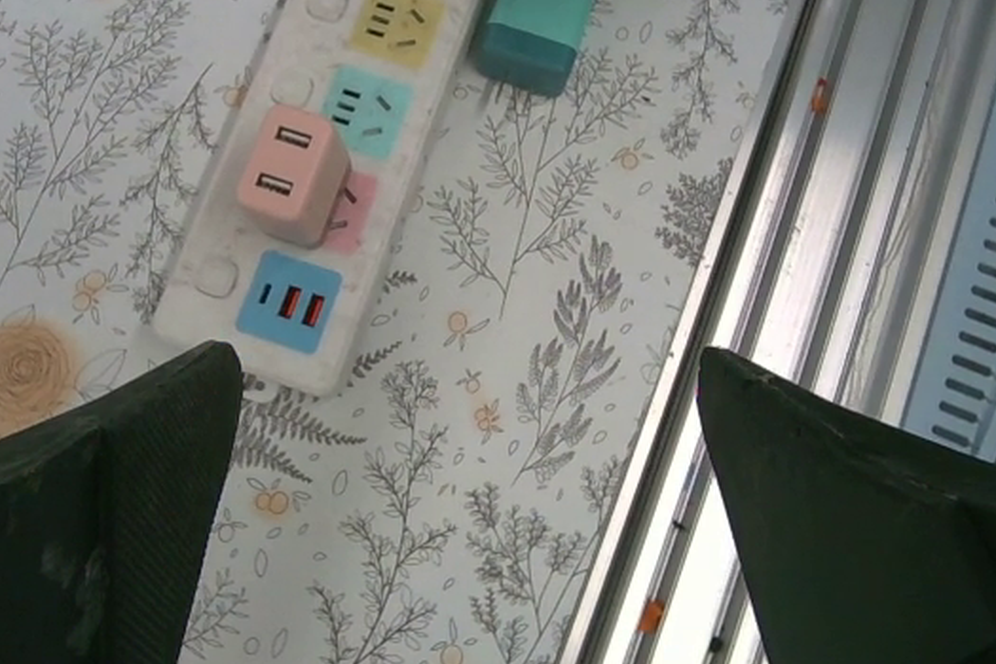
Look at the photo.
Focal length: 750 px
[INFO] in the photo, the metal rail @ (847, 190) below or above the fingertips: above
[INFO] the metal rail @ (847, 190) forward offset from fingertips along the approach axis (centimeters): 16
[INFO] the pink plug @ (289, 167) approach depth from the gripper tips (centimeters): 11
